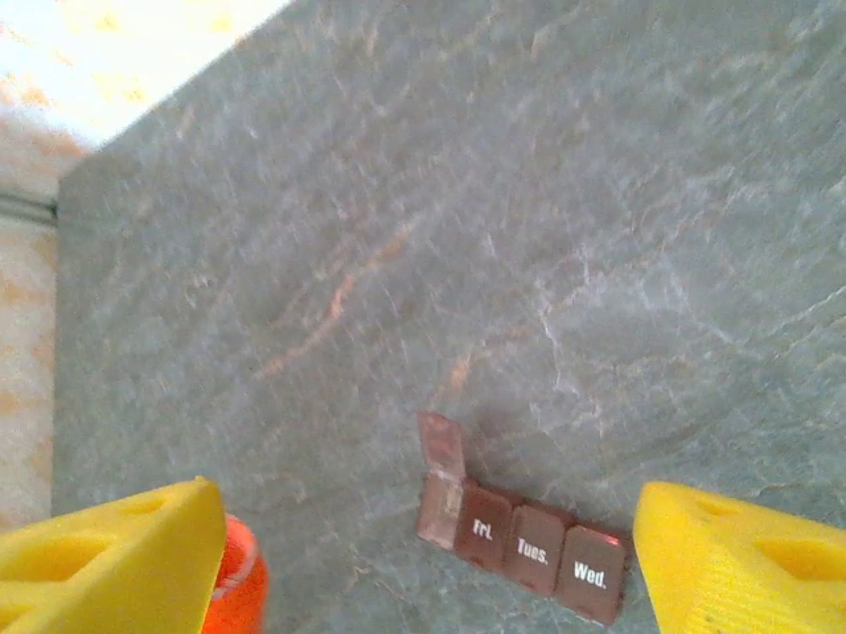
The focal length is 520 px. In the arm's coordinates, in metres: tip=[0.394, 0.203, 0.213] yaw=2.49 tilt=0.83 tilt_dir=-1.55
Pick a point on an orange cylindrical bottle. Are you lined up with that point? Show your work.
Orange cylindrical bottle: pixel (235, 608)
Going straight down, the gripper lands at: (653, 435)
Offset right in the picture ≈ -0.110 m
Offset up in the picture ≈ -0.055 m
Picture right, in the arm's axes = (cos(yaw), sin(yaw)) = (cos(2.49), sin(2.49)) = (-0.795, 0.606)
Picture up, in the arm's axes = (-sin(yaw), cos(yaw)) = (-0.606, -0.795)
Move = offset right × picture right + offset up × picture up = -0.110 × (-0.795, 0.606) + (-0.055) × (-0.606, -0.795) = (0.121, -0.023) m
New position = tip + move = (0.394, 0.203) + (0.121, -0.023) = (0.515, 0.180) m
Length of the move = √(0.121² + (-0.023)²) = 0.123 m
Lined up (within 0.02 m)? 0.123 ≥ 0.02, so no
